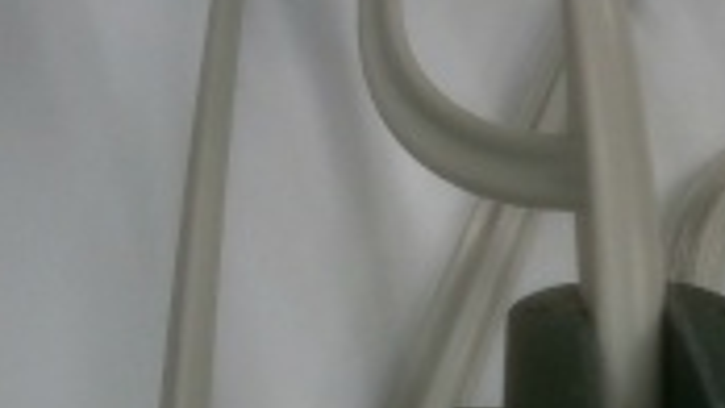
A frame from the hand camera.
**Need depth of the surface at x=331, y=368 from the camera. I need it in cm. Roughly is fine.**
25 cm.

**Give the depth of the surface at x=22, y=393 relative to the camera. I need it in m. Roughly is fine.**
0.25 m.

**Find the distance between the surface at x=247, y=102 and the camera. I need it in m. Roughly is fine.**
0.29 m.

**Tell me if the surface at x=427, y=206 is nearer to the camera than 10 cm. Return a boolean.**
False

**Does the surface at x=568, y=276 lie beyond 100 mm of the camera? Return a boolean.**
True

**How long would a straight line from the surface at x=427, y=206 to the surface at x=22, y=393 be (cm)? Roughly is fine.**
12 cm.

